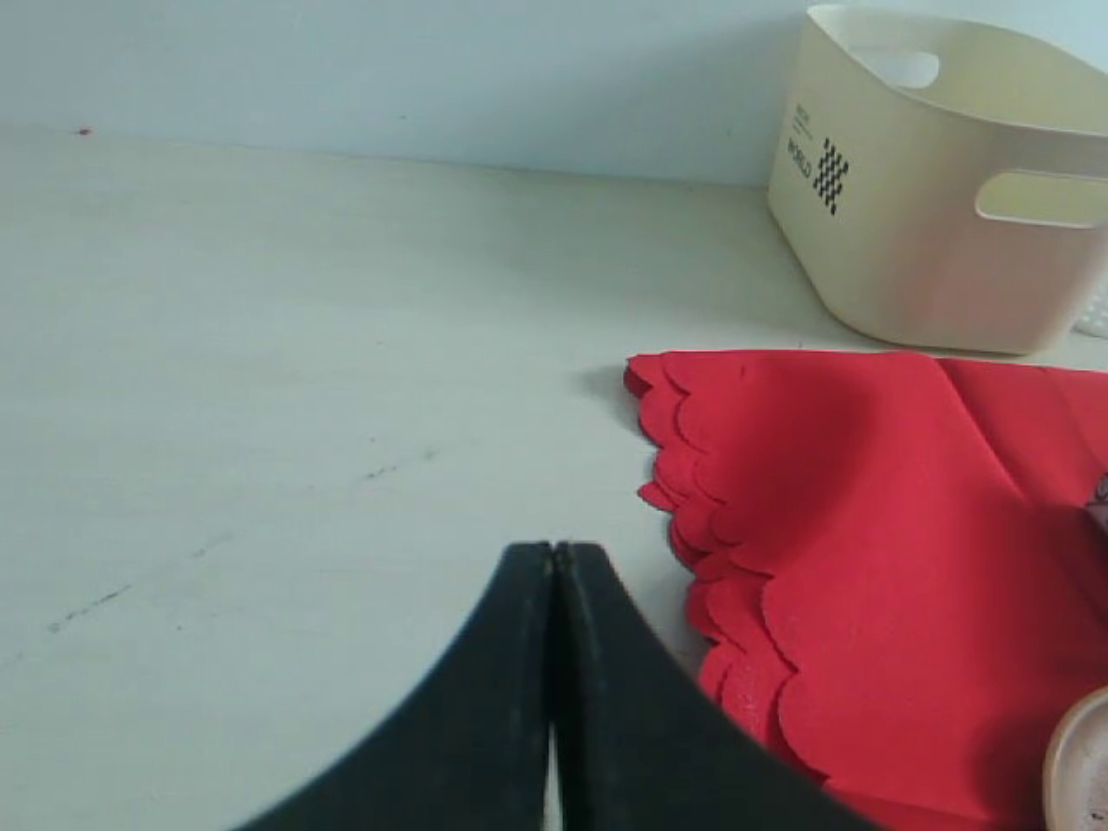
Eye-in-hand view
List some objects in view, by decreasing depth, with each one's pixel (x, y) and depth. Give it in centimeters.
white plastic object: [1093, 319]; 54.7 cm
white plastic object: [935, 182]; 44.4 cm
red scalloped cloth: [899, 589]; 33.9 cm

